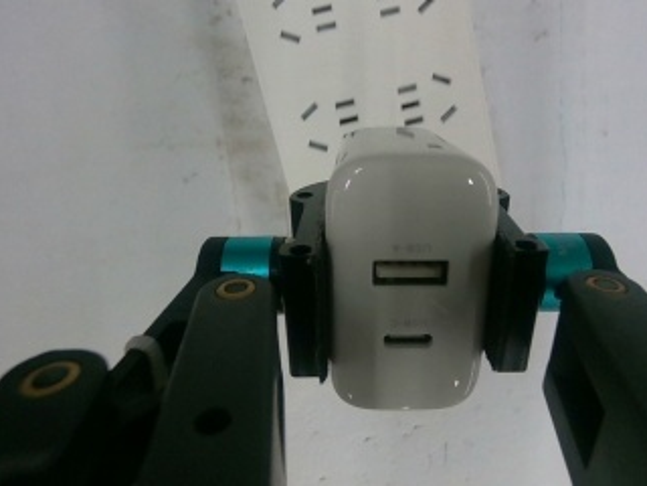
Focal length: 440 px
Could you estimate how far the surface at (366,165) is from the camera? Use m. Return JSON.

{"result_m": 0.081}

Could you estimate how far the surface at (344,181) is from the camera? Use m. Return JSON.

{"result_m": 0.082}

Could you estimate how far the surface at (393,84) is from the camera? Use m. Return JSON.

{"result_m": 0.171}

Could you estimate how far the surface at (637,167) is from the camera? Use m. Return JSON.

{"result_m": 0.205}

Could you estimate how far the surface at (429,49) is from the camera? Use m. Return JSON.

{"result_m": 0.168}

